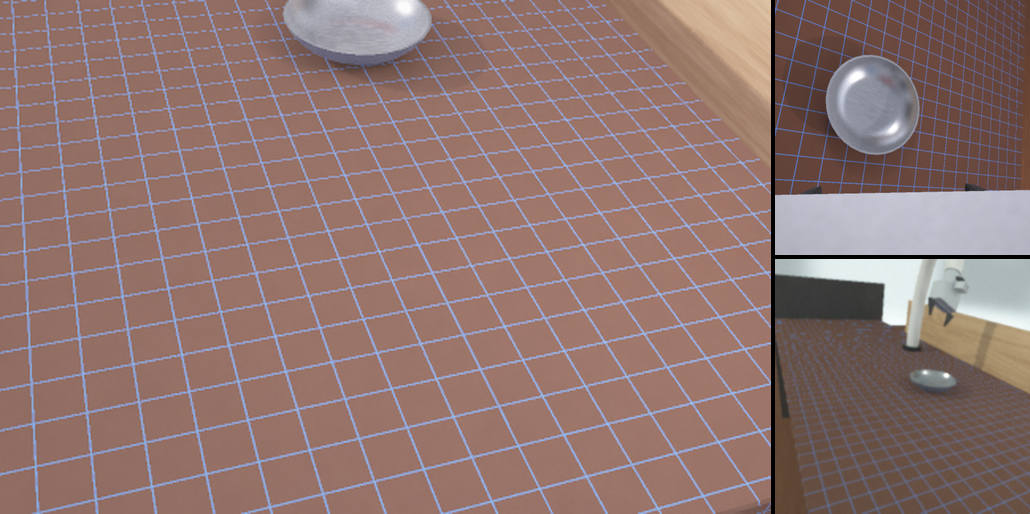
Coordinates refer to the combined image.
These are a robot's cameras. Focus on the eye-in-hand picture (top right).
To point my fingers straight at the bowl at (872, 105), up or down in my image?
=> Up, in the camera frame.
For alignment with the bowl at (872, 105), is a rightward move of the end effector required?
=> No
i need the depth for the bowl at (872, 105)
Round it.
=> Close to 0.30 m.
